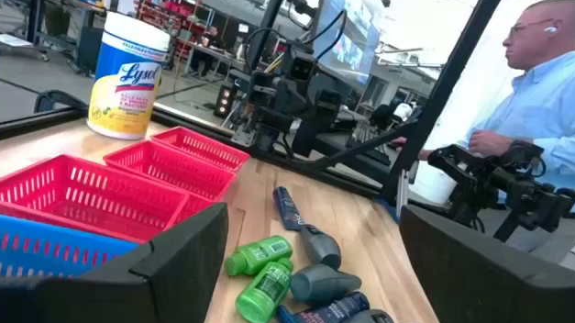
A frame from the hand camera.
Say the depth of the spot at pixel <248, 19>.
The camera is 353.3 cm from the spot at pixel <248, 19>.
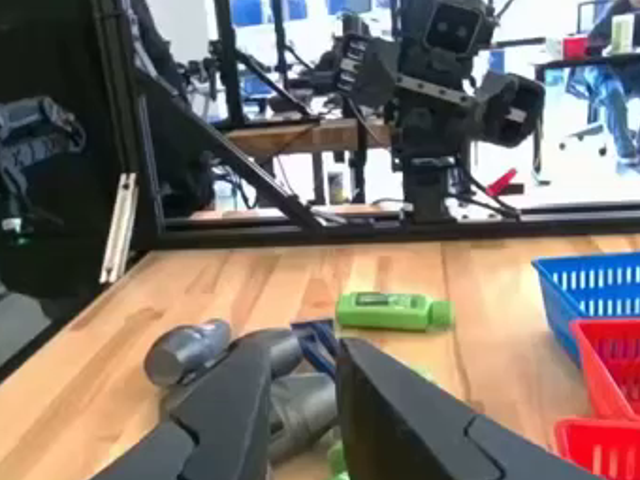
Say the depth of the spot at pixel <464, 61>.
The camera is 59.1 cm from the spot at pixel <464, 61>.
